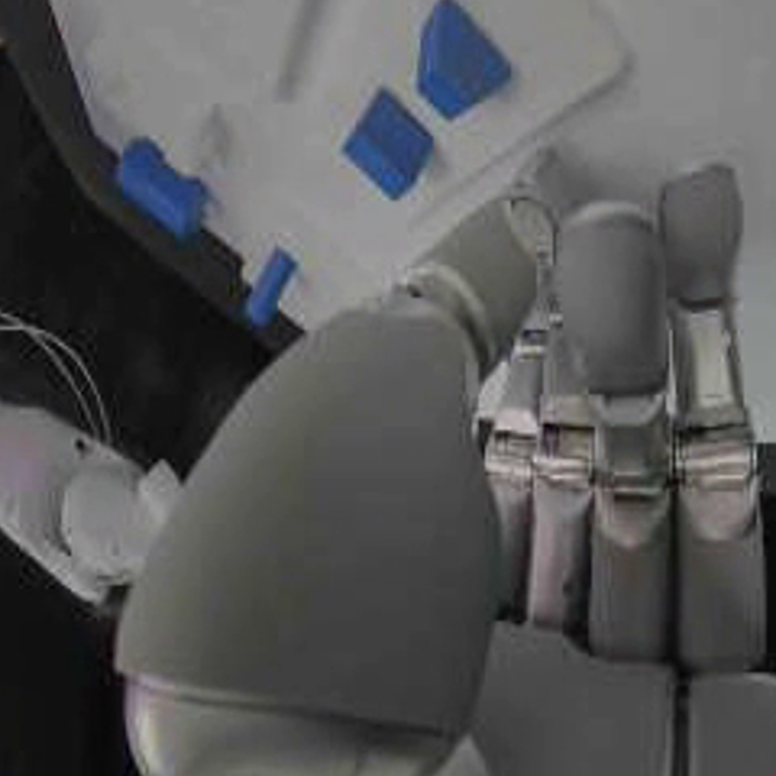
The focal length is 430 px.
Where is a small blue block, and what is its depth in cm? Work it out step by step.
Position in the image: (457, 63)
Edges: (424, 28), (482, 98)
Size in the image = √((482 - 424)² + (98 - 28)²) = 91 px
Physical size ≈ 1.8 cm
Depth = focal length · physical size / size in the image = 430 · 1.8 / 91 = 8.5 cm
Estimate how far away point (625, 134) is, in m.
0.100
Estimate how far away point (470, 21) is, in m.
0.086
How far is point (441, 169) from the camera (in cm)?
13.4
